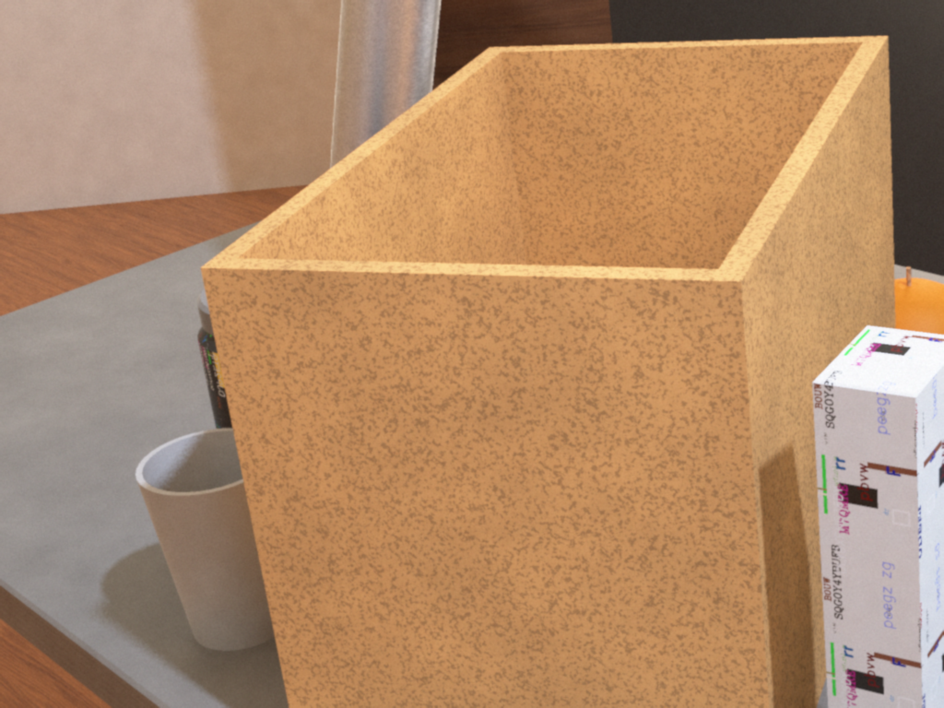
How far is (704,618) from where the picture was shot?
607 mm

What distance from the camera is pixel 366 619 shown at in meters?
0.665

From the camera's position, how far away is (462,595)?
643 mm

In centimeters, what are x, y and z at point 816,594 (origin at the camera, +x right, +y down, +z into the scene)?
(13.9, 9.7, 68.9)

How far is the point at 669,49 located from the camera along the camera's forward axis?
2.719 ft

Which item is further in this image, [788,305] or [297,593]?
[297,593]

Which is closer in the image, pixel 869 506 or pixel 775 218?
pixel 869 506

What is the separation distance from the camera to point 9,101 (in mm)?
3456

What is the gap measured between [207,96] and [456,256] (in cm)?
269.2

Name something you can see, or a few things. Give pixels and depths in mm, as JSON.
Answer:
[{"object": "cup", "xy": [208, 537], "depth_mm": 761}]

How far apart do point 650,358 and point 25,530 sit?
47.7 centimetres

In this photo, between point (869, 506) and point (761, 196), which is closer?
point (869, 506)

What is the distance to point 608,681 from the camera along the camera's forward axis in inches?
25.00

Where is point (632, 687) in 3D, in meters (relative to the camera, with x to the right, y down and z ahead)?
(0.059, 0.123, 0.632)

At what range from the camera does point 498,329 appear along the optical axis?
588 mm

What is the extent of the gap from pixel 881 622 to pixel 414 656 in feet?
0.617

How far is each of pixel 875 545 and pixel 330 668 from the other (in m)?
0.235

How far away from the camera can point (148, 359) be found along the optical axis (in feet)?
3.703
